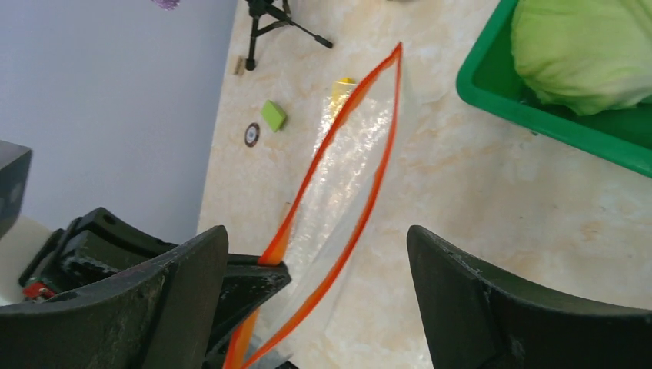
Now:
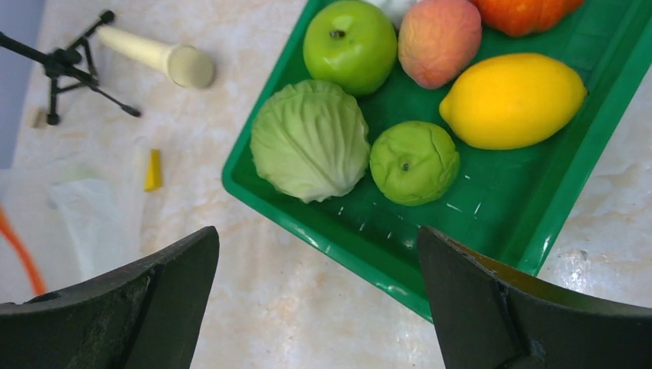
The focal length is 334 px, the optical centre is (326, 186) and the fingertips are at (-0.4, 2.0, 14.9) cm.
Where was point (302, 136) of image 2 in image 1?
out of view
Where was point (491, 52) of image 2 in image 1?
out of view
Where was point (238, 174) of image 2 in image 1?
[478, 78]
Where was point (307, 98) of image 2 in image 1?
out of view
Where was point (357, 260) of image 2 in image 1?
out of view
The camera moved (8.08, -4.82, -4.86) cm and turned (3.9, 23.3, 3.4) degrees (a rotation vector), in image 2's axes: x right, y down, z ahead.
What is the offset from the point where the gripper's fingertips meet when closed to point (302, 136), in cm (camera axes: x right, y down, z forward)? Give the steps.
Same point in image 1: out of view, so can't triangulate
Depth by eye: about 23.6 cm
Right of the camera = (x - centre x) * depth / focal length = (302 - 326) * 23.6 / 334 = -1.7 cm
Down from the camera = (y - centre y) * depth / focal length = (136 - 186) * 23.6 / 334 = -3.5 cm
From the fingertips = (right, down, depth) - fingertips = (-1.7, -3.5, 23.6) - (-0.4, 2.0, 14.9) = (-1.3, -5.5, 8.7) cm
Between the fingers? no
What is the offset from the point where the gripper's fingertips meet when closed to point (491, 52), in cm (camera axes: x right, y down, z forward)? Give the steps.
Same point in image 1: out of view, so can't triangulate
Depth by eye: about 28.0 cm
Right of the camera: about 14.1 cm
Down from the camera: about -11.4 cm
From the fingertips = (right, down, depth) - fingertips = (14.1, -11.4, 28.0) - (-0.4, 2.0, 14.9) = (14.5, -13.4, 13.1) cm
Between the fingers? no
